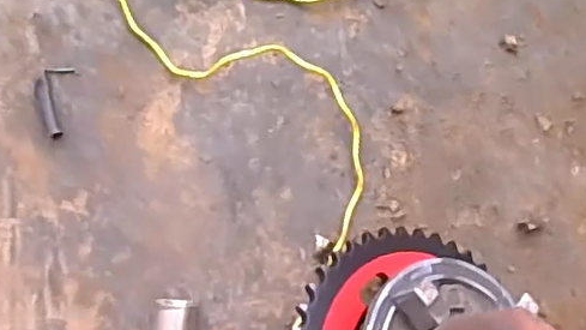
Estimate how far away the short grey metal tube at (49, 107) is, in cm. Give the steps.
Opposite edges: (39, 76), (55, 140)
Real span ~ 4.2 cm
Span in the image = sqrt((55 - 39)**2 + (140 - 76)**2) = 66 px
Focal length ~ 710 px
Depth = focal length * real span / span in the image = 710 * 4.2 / 66 = 45.2 cm
